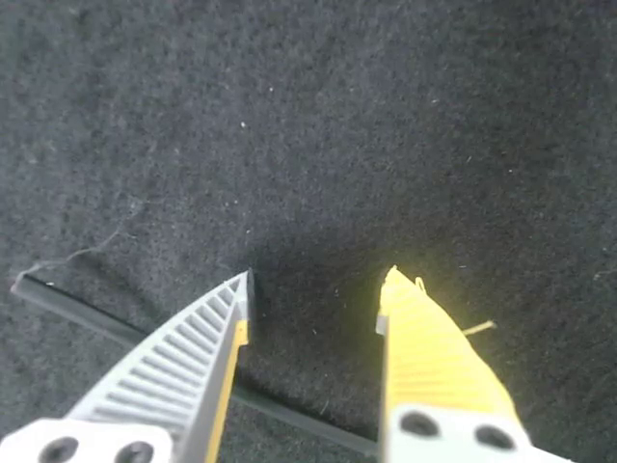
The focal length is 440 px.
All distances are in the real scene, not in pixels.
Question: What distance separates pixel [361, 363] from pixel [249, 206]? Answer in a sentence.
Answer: Pixel [361, 363] and pixel [249, 206] are 6 centimeters apart.

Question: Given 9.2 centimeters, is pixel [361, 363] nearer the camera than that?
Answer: No

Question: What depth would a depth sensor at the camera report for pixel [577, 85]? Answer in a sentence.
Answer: Pixel [577, 85] has a depth from the camera of 13 centimeters.

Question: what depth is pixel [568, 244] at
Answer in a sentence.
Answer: In camera coordinates, pixel [568, 244] has a depth of 14 centimeters.

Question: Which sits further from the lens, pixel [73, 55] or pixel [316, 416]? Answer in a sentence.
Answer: Between pixel [316, 416] and pixel [73, 55], the one lying at greater depth is pixel [316, 416].

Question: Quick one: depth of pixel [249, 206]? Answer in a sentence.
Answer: Pixel [249, 206] lies at roughly 14 centimeters from the camera.

